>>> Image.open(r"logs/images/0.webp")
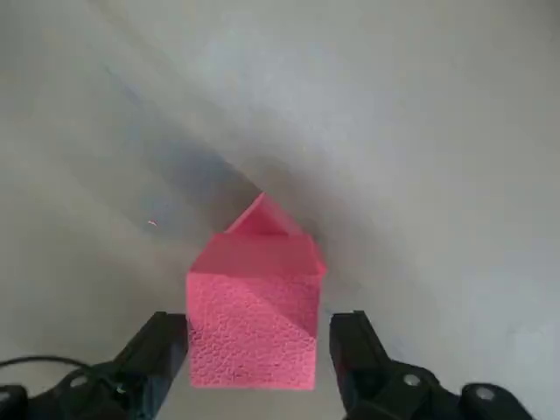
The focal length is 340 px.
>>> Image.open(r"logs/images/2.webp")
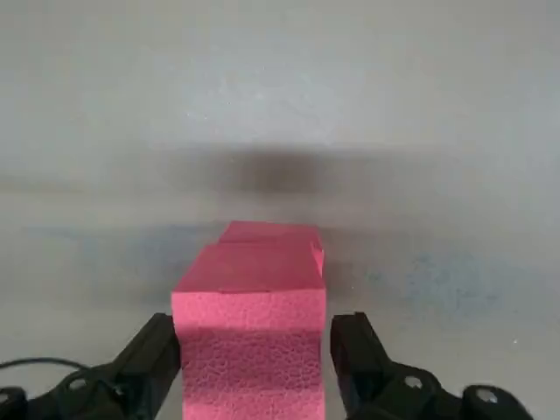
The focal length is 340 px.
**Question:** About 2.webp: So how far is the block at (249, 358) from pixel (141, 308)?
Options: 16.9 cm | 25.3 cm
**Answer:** 16.9 cm

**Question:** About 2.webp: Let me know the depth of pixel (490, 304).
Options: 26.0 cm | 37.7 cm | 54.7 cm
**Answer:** 26.0 cm

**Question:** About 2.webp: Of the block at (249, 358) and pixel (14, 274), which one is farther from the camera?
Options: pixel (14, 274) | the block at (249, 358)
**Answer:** pixel (14, 274)

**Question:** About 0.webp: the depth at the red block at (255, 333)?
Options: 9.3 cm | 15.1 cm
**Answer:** 15.1 cm

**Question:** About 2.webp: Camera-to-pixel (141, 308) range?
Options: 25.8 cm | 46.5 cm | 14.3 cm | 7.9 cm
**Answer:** 25.8 cm

